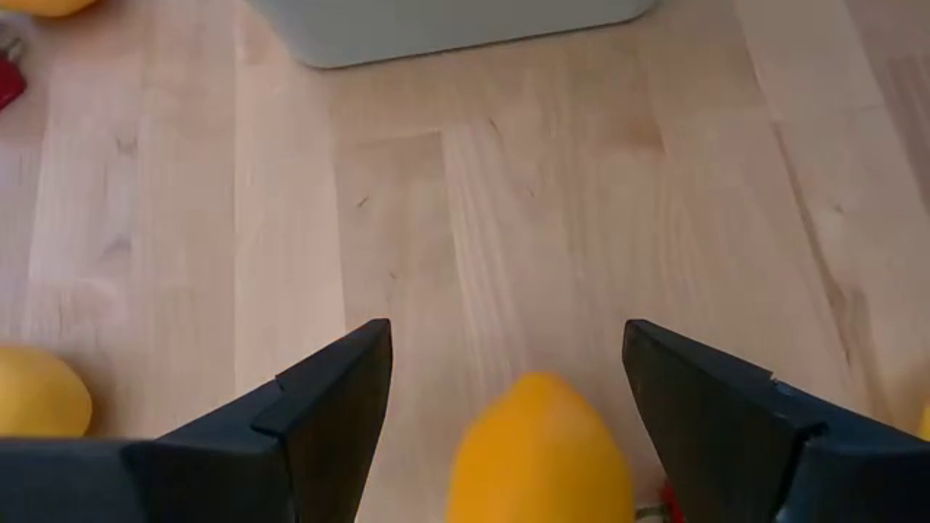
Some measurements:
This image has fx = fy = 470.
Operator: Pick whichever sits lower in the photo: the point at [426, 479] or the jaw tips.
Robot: In the photo, the point at [426, 479] appears lower than the jaw tips.
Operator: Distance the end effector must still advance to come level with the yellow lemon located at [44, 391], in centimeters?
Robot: About 4.1 cm along the axis.
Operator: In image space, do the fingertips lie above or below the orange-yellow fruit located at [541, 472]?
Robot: The fingertips appear above the orange-yellow fruit located at [541, 472] in the image.
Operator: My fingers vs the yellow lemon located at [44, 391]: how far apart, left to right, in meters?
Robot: Maybe 0.159 m left.
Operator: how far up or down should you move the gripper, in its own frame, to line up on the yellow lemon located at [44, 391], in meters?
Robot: Move 0.041 m down.
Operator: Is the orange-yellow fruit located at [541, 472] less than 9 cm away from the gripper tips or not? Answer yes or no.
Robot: yes
